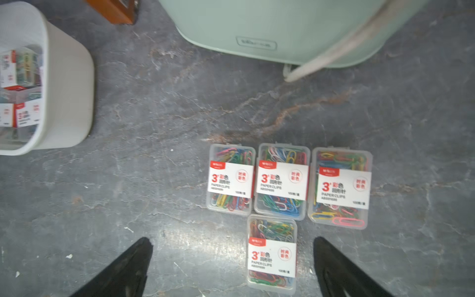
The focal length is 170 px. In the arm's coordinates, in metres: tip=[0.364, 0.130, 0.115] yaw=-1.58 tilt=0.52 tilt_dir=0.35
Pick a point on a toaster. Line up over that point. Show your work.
Toaster: at (256, 25)
Where the gripper would land: (249, 201)
Offset right in the picture ≈ 0.011 m
Offset up in the picture ≈ 0.144 m
Picture right, in the arm's axes = (cos(yaw), sin(yaw)) = (cos(-1.58), sin(-1.58)) = (-0.009, -1.000)
Picture up, in the arm's axes = (-sin(yaw), cos(yaw)) = (1.000, -0.009)
Move = offset right * picture right + offset up * picture up = 0.011 * (-0.009, -1.000) + 0.144 * (1.000, -0.009) = (0.144, -0.012) m
New position = tip + move = (0.364, 0.130) + (0.144, -0.012) = (0.508, 0.118) m
Length of the move = sqrt(0.144^2 + (-0.012)^2) = 0.144 m
Lined up to begin with (within 0.02 m)? 0.144 >= 0.02, so no
